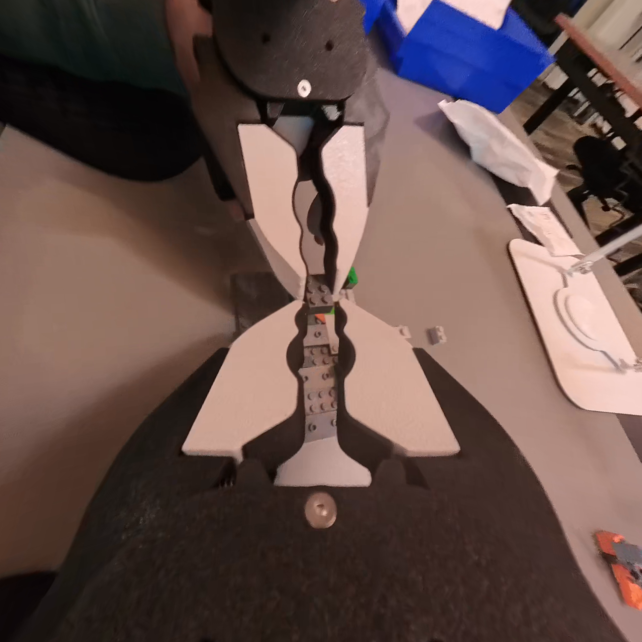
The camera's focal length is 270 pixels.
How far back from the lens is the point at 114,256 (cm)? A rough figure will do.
19cm
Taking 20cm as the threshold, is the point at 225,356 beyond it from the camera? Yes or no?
No
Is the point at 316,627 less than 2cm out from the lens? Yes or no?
No
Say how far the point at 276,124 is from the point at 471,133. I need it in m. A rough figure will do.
0.40m
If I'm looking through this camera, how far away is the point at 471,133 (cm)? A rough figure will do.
40cm
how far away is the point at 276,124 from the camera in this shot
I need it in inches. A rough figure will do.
6in
